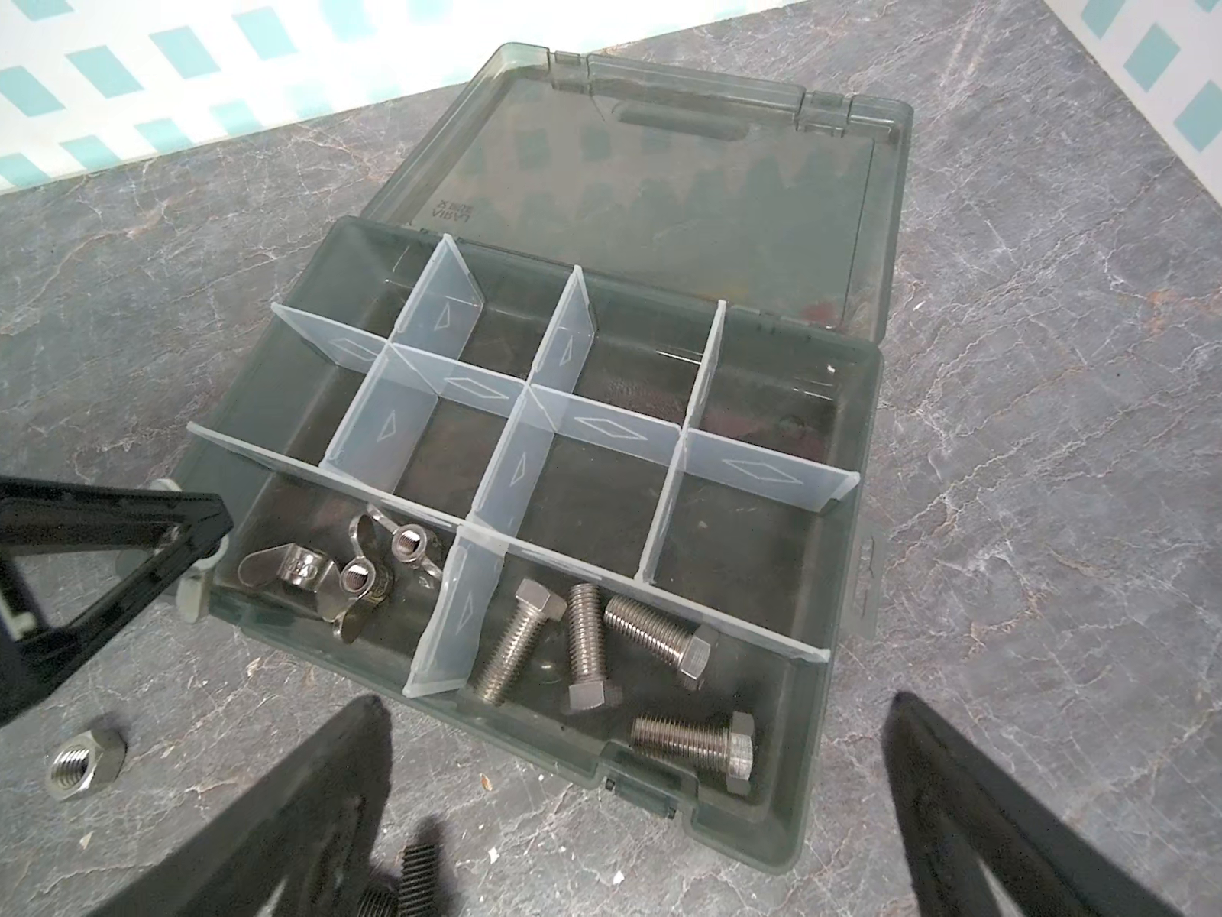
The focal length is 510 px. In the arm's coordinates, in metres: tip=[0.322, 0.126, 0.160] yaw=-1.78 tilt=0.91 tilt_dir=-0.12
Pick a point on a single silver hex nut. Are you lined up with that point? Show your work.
Single silver hex nut: at (85, 765)
Going straight down, the gripper lands at: (664, 711)
Error right in the image ≈ -0.265 m
Error up in the image ≈ -0.022 m
Image right, in the arm's axes = (cos(yaw), sin(yaw)) = (cos(-1.78), sin(-1.78)) = (-0.208, -0.978)
Image up, in the arm's axes = (-sin(yaw), cos(yaw)) = (0.978, -0.208)
Move = error right × image right + error up × image up = -0.265 × (-0.208, -0.978) + (-0.022) × (0.978, -0.208) = (0.034, 0.264) m
Target = tip + move = (0.322, 0.126) + (0.034, 0.264) = (0.356, 0.390) m
Distance to move = √(0.034² + 0.264²) = 0.266 m
Lined up (within 0.02 m)? 0.266 ≥ 0.02, so no
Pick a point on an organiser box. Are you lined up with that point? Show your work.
Organiser box: at (838, 612)
Going straight down, the gripper lands at: (664, 711)
Error right in the image ≈ 0.068 m
Error up in the image ≈ 0.032 m
Image right, in the arm's axes = (cos(yaw), sin(yaw)) = (cos(-1.78), sin(-1.78)) = (-0.208, -0.978)
Image up, in the arm's axes = (-sin(yaw), cos(yaw)) = (0.978, -0.208)
Move = error right × image right + error up × image up = 0.068 × (-0.208, -0.978) + 0.032 × (0.978, -0.208) = (0.017, -0.073) m
Target = tip + move = (0.322, 0.126) + (0.017, -0.073) = (0.339, 0.053) m
Distance to move = √(0.017² + (-0.073)²) = 0.075 m
Lined up (within 0.02 m)? 0.075 ≥ 0.02, so no
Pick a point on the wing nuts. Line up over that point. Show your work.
Wing nuts: at (345, 579)
Going straight down, the gripper lands at: (664, 711)
Error right in the image ≈ -0.150 m
Error up in the image ≈ 0.052 m
Image right, in the arm's axes = (cos(yaw), sin(yaw)) = (cos(-1.78), sin(-1.78)) = (-0.208, -0.978)
Image up, in the arm's axes = (-sin(yaw), cos(yaw)) = (0.978, -0.208)
Move = error right × image right + error up × image up = -0.150 × (-0.208, -0.978) + 0.052 × (0.978, -0.208) = (0.082, 0.136) m
Target = tip + move = (0.322, 0.126) + (0.082, 0.136) = (0.404, 0.262) m
Distance to move = √(0.082² + 0.136²) = 0.159 m
Lined up already (within 0.02 m)? 0.159 ≥ 0.02, so no
